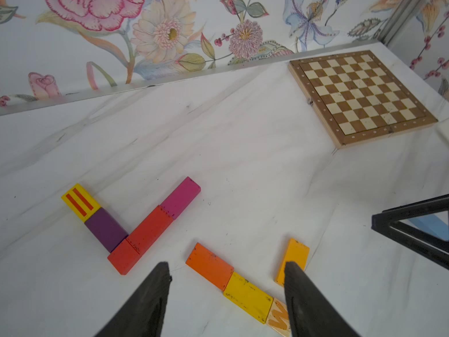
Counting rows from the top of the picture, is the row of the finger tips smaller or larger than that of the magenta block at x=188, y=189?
larger
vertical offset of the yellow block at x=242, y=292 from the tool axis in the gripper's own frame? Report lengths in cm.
down: 15.8 centimetres
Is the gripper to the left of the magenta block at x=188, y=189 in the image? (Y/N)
N
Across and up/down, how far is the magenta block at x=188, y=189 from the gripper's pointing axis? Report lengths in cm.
left: 6.1 centimetres and down: 8.3 centimetres
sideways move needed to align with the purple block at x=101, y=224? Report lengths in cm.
left: 17.7 centimetres
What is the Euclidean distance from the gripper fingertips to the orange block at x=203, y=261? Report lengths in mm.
approximately 180 millimetres
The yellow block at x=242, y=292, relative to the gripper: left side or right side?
right
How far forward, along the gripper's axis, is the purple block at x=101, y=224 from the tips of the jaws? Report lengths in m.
approximately 0.146 metres
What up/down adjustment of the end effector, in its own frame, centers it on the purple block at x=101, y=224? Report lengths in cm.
down: 10.6 centimetres
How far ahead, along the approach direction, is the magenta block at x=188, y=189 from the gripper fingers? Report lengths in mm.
approximately 193 millimetres
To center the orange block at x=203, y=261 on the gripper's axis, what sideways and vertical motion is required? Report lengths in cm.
left: 3.1 centimetres and down: 13.7 centimetres
